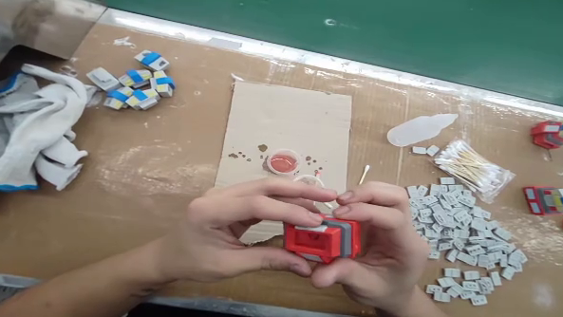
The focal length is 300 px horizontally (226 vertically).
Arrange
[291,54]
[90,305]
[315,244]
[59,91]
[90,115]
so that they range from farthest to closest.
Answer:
1. [291,54]
2. [90,115]
3. [59,91]
4. [90,305]
5. [315,244]

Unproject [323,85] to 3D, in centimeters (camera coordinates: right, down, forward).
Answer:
(5.7, -13.1, 39.4)

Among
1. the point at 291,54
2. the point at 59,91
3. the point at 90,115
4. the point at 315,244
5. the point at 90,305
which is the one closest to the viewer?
the point at 315,244

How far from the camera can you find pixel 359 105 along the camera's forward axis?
0.395 m

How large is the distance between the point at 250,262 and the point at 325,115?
0.837ft

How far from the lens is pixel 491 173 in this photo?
38.7cm

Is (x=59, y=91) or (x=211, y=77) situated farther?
(x=211, y=77)

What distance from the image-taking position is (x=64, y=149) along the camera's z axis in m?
0.306

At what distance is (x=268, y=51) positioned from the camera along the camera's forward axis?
1.312 ft

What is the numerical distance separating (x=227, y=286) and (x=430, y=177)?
29.7cm

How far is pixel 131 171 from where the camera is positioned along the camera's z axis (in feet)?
1.095

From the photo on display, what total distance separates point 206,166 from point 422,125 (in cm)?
25.6

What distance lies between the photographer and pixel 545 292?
0.386m

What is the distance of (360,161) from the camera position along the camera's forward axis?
14.94 inches

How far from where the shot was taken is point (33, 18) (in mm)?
274

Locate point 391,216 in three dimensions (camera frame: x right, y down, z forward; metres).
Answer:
(0.069, 0.048, 0.190)

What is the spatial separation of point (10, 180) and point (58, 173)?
0.042 meters

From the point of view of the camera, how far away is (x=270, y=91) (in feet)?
1.235

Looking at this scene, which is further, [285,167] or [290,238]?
[285,167]

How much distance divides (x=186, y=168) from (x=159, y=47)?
0.215 meters

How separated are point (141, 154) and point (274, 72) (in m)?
0.217

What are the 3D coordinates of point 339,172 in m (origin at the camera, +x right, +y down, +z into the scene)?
(0.072, 0.022, 0.369)
